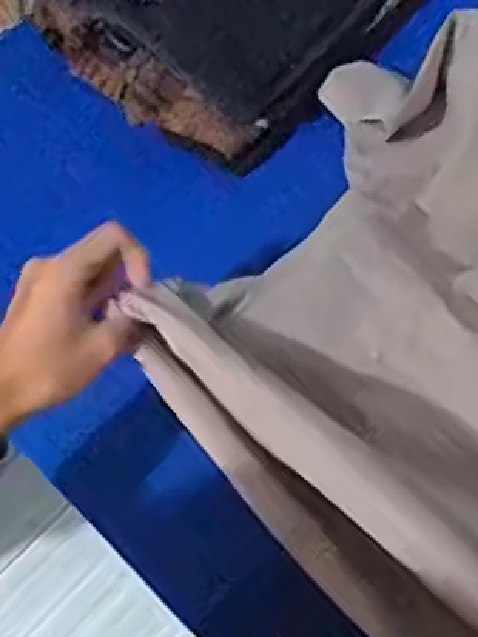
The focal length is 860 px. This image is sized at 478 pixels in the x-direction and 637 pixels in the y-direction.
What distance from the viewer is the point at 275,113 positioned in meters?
0.757

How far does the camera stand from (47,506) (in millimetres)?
1458

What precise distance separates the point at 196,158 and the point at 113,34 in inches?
5.18

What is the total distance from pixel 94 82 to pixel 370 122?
25.1 cm

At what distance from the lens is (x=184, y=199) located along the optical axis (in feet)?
2.527

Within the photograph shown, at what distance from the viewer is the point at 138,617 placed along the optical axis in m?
1.375

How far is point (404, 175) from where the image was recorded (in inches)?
27.88

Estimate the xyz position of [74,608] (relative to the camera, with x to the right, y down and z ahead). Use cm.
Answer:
(-25.9, 45.8, 139.4)

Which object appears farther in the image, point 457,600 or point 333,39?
point 333,39

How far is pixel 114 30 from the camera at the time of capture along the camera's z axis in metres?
0.755

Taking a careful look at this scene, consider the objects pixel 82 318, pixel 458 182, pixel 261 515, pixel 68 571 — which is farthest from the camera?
pixel 68 571

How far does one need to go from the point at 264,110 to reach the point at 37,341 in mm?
359

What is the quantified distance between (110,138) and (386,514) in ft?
1.373

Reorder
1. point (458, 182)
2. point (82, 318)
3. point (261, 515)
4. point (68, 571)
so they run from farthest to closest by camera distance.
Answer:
point (68, 571) > point (458, 182) > point (261, 515) > point (82, 318)

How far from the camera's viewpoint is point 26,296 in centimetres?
48.5

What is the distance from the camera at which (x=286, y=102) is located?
75.6cm

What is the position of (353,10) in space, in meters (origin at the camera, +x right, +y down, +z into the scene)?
(0.102, -0.274, 0.748)

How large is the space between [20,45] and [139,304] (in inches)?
14.46

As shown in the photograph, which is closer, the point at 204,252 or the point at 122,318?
the point at 122,318

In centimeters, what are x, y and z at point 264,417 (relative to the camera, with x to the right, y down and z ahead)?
(1.6, 6.3, 55.0)

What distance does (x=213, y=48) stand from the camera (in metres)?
0.747

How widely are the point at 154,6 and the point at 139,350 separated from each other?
0.362 meters

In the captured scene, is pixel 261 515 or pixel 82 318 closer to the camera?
pixel 82 318
